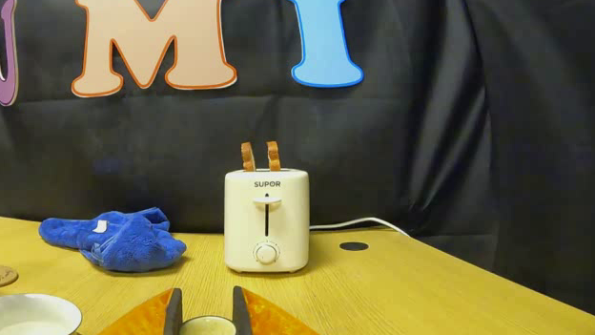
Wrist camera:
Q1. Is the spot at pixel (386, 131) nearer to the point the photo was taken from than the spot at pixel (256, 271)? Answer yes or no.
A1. No.

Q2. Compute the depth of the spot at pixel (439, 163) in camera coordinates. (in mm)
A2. Approximately 695 millimeters.

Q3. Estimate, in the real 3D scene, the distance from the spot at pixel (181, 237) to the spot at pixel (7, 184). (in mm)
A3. Approximately 537 millimeters.

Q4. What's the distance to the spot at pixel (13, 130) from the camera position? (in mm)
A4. Approximately 537 millimeters.

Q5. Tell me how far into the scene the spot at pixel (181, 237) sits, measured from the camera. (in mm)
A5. Approximately 651 millimeters.

